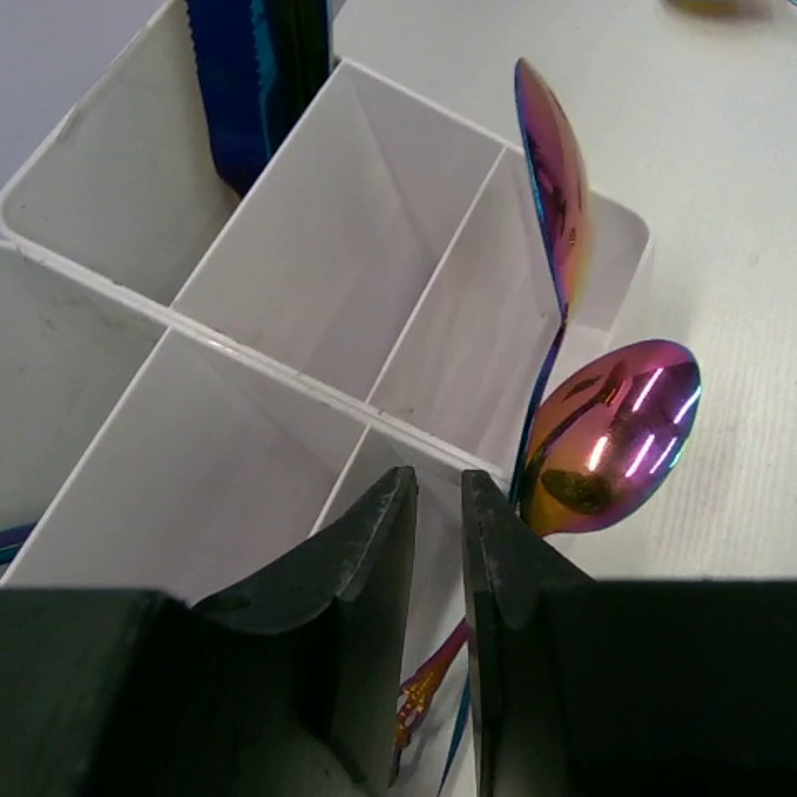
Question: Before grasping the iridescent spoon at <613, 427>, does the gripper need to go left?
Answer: nope

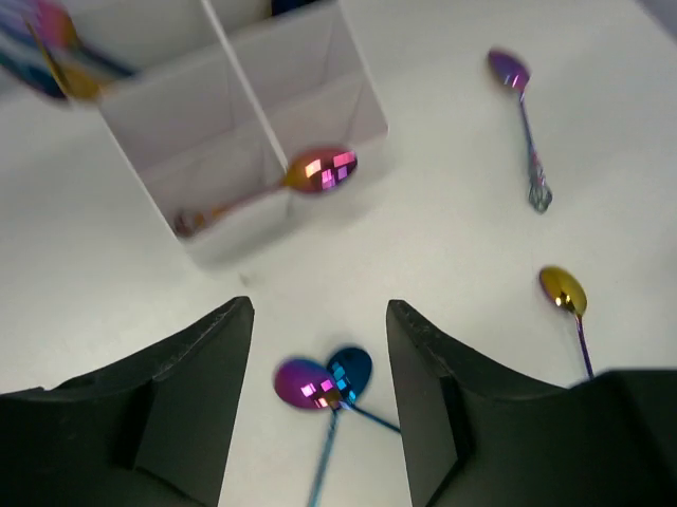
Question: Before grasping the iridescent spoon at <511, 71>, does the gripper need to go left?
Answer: nope

